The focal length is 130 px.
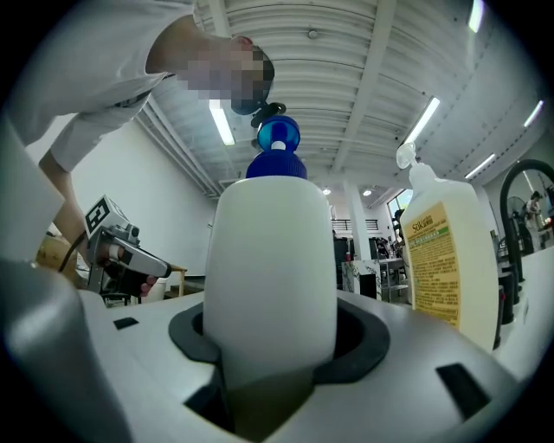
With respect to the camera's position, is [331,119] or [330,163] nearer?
[331,119]

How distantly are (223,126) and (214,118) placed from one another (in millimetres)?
172

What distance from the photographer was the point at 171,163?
2040mm

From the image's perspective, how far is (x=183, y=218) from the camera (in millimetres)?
2479

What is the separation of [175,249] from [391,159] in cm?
496.0

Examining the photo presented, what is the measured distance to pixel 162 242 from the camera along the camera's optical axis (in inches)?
73.32

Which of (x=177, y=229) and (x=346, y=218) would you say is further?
(x=346, y=218)

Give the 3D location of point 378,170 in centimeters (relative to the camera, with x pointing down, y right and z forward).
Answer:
(-121.3, 245.3, 259.7)

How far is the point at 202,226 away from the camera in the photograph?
3196mm

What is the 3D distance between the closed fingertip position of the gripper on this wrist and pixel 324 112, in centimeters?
238.4

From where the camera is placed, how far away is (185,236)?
2.514 metres

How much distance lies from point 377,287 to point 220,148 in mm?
3621

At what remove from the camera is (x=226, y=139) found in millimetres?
1745

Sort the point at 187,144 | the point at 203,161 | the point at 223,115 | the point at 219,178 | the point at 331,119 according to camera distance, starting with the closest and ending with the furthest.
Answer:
1. the point at 223,115
2. the point at 331,119
3. the point at 187,144
4. the point at 203,161
5. the point at 219,178

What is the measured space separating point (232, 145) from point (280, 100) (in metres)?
1.237

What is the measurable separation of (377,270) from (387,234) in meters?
6.426

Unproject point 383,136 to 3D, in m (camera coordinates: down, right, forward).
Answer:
(-1.549, 1.944, 1.746)

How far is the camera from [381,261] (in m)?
1.831

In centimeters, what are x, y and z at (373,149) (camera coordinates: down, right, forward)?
(-143.0, 191.3, 207.2)

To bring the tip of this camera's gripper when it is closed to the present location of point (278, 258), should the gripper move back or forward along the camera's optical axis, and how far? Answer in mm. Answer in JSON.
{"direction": "back", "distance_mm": 52}

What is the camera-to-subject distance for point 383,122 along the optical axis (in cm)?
150.9

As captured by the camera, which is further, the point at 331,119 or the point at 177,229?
the point at 177,229

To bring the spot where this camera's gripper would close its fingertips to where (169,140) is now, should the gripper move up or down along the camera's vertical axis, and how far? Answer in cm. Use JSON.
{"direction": "up", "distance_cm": 135.5}

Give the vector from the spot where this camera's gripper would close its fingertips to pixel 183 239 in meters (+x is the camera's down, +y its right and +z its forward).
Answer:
(0.347, -2.012, 2.344)

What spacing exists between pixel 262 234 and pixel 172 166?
10.134ft

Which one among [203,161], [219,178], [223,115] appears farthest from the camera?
[219,178]

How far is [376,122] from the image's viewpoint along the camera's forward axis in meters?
1.555
